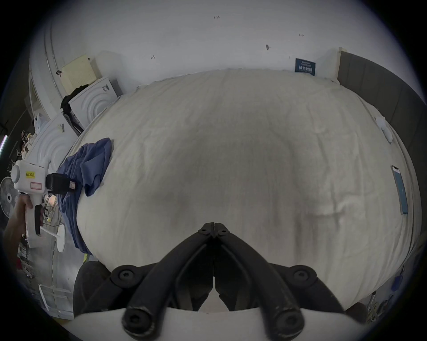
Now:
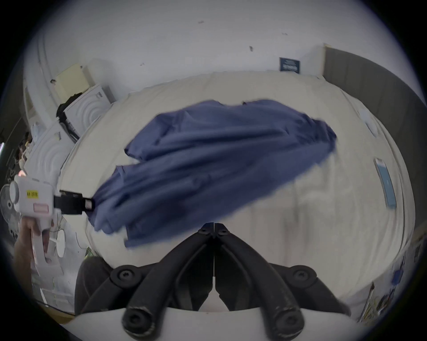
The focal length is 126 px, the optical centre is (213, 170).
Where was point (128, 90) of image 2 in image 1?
[136, 84]
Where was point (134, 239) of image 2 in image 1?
moved
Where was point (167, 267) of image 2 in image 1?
on the gripper
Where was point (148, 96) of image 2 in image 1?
[158, 89]
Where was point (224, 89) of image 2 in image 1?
[242, 84]
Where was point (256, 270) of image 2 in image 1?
on the gripper
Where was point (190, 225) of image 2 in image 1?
hidden
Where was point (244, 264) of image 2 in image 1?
on the gripper
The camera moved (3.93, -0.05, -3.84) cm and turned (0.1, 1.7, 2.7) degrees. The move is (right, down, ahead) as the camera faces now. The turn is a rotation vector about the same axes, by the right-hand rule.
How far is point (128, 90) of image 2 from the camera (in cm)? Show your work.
In image 1: (136, 84)
Lens distortion: too large to triangulate
Depth by eye ~ 102.4 cm
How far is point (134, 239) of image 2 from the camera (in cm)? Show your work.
In image 1: it moved, so can't triangulate
Depth by eye ~ 16.7 cm
